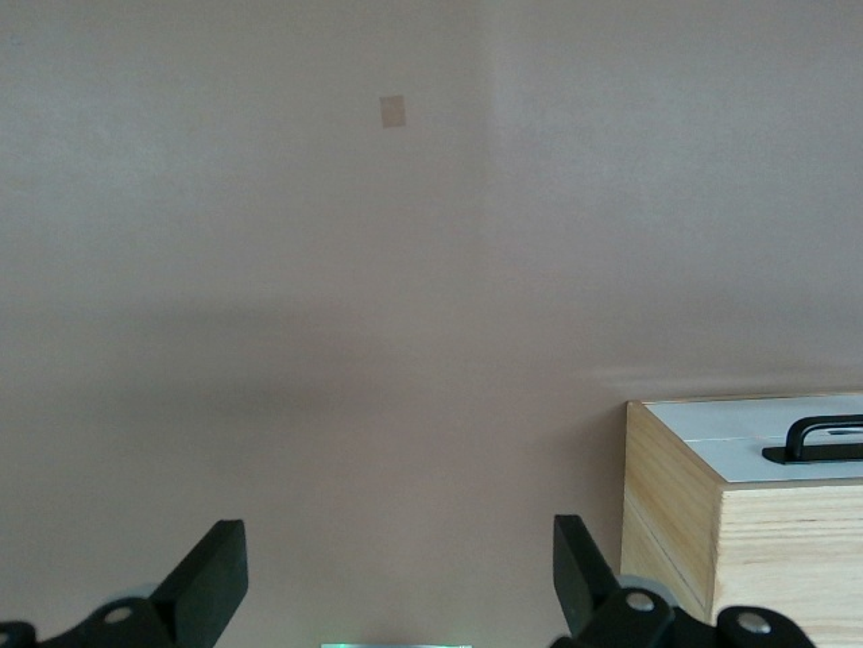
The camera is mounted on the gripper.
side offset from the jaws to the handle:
right 316 mm
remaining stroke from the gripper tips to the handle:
271 mm
